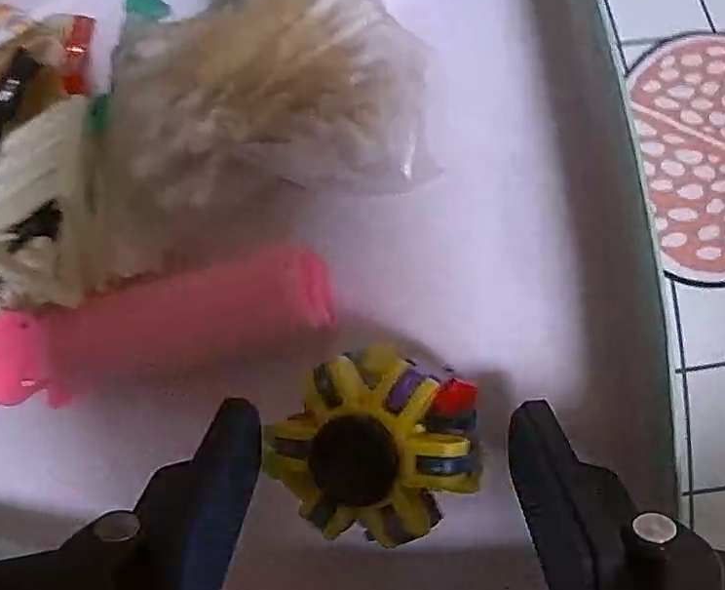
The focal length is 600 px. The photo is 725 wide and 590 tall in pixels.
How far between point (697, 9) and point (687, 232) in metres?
0.066

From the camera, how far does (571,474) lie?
8.8 cm

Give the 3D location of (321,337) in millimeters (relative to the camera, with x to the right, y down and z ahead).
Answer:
(-10, 11, 150)

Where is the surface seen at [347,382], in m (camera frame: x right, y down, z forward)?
(-0.003, 0.017, 0.112)

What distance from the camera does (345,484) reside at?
109 mm

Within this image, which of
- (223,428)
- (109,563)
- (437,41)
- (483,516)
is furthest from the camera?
(437,41)

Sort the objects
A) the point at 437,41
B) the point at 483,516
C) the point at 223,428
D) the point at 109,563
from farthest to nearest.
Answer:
the point at 437,41
the point at 483,516
the point at 223,428
the point at 109,563

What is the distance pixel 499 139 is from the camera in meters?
0.143

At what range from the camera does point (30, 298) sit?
0.492 ft

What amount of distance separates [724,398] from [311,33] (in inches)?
5.01

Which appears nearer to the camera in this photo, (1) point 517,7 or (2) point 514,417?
(2) point 514,417

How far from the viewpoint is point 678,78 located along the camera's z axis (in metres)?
0.132

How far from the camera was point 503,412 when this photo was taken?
13.3 cm

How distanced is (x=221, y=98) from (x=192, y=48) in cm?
2.4

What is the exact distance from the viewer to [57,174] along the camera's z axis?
125 millimetres

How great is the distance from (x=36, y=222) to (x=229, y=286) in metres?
0.049

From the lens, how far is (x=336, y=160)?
0.127 meters

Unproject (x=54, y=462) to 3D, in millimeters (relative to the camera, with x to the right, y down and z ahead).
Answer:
(-99, 55, 170)

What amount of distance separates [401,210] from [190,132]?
5.5 centimetres

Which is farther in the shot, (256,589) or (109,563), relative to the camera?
(256,589)

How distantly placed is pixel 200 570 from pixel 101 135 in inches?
4.33

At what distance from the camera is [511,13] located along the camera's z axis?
14.8 centimetres

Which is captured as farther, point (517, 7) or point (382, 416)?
point (517, 7)
